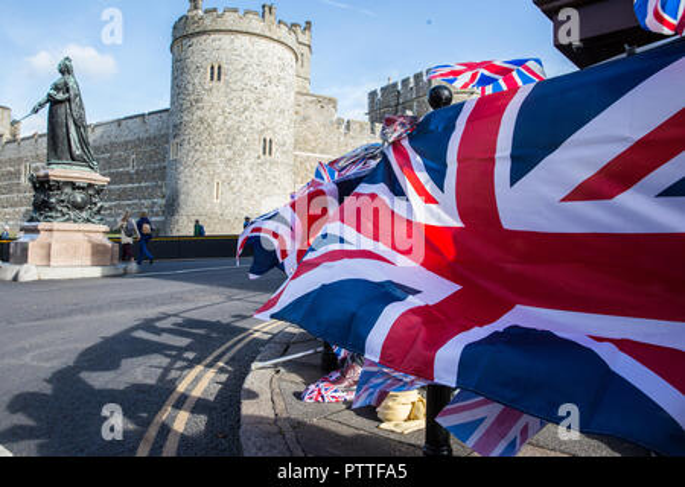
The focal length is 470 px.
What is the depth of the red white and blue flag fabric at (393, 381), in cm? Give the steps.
Edges: (356, 385), (426, 385)
Real span ≈ 35.0 cm
Apparent span = 426 − 356 = 70 px
Distance = focal length × real span / apparent span = 470 × 35.0 / 70 = 235.0 cm
